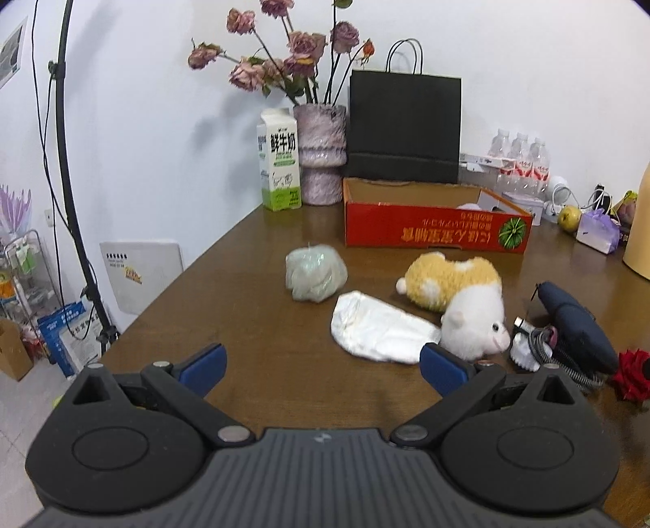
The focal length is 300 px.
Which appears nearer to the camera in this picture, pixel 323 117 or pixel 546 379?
pixel 546 379

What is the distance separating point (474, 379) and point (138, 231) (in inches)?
44.87

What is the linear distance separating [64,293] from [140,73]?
117.7cm

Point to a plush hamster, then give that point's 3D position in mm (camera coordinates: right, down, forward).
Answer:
(463, 300), at (122, 26, 245)

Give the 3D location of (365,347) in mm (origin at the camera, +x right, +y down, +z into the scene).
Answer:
(36, 65, 251)

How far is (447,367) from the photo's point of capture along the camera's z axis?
0.109 metres

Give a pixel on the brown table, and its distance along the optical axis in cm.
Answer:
(251, 325), 29.4 cm

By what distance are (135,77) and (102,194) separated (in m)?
0.458

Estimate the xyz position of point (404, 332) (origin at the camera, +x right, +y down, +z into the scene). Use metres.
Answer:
(0.072, 0.055, 0.262)

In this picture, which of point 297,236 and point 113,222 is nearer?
point 297,236

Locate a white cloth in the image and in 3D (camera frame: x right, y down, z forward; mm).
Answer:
(378, 329), at (49, 53, 268)

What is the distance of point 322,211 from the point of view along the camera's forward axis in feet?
2.165

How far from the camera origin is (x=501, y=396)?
80 mm

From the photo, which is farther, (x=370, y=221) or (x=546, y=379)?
(x=370, y=221)

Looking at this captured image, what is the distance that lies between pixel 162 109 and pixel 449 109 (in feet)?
2.663

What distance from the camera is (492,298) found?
24.1 cm

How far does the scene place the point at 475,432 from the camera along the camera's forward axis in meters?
0.055

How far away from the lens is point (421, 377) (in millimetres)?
227

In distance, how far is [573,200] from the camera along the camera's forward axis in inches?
25.22

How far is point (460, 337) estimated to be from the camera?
8.83 inches
